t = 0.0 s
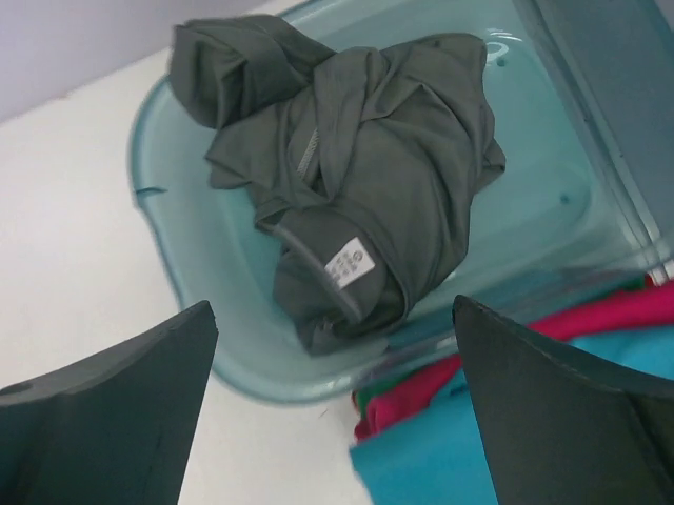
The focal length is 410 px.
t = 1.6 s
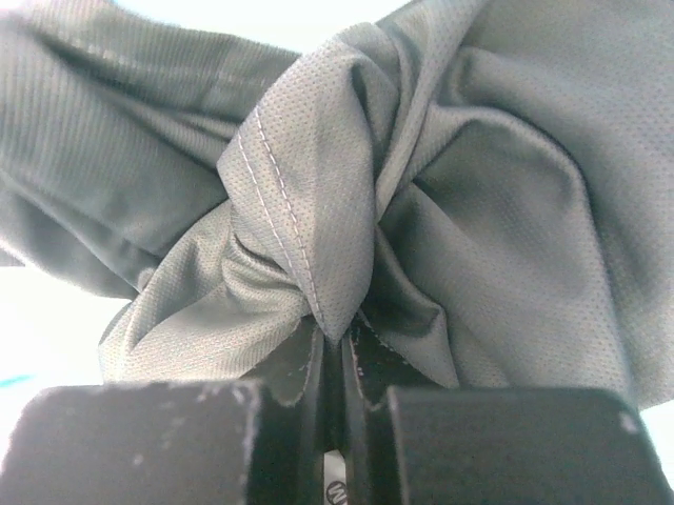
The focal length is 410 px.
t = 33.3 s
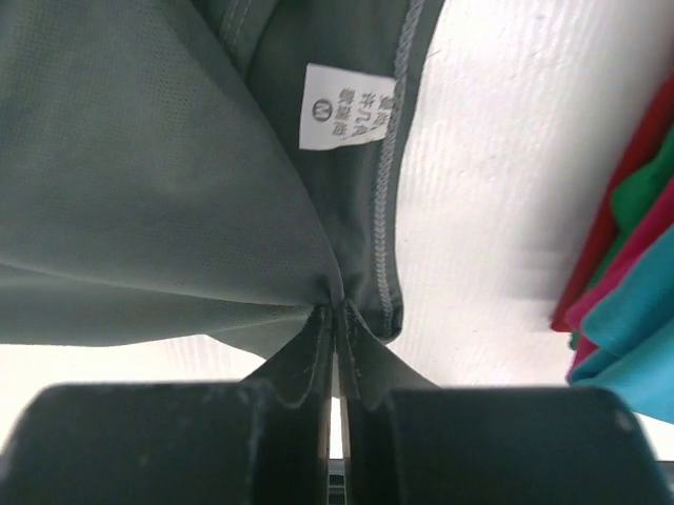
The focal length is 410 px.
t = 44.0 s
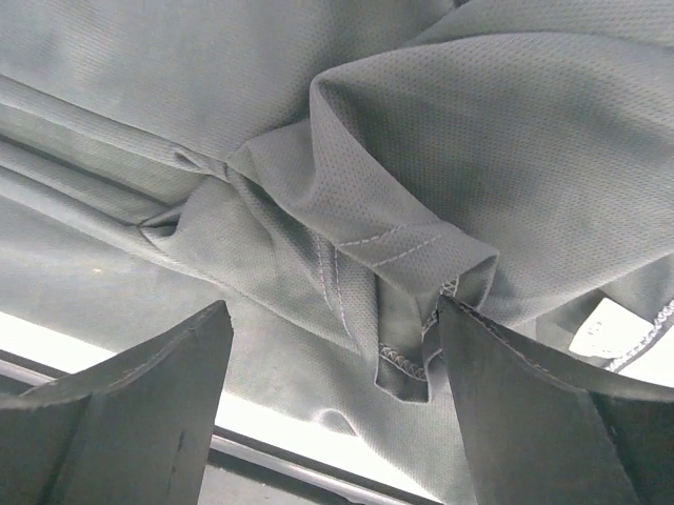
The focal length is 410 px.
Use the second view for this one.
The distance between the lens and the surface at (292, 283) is 12.1 cm.
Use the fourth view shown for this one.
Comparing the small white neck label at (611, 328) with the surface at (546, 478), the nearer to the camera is the surface at (546, 478).
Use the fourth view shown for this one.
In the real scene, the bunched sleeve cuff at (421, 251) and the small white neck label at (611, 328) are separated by 10.9 cm, point to point.
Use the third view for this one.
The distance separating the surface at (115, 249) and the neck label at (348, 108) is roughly 10.4 cm.
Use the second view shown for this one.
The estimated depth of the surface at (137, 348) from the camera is 13.0 cm.
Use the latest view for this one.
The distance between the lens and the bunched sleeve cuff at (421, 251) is 11.8 cm.
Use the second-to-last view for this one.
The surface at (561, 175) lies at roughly 15.9 cm from the camera.
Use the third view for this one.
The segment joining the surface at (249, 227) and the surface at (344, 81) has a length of 6.3 cm.
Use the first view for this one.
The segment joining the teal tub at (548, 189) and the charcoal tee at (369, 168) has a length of 15.2 cm.
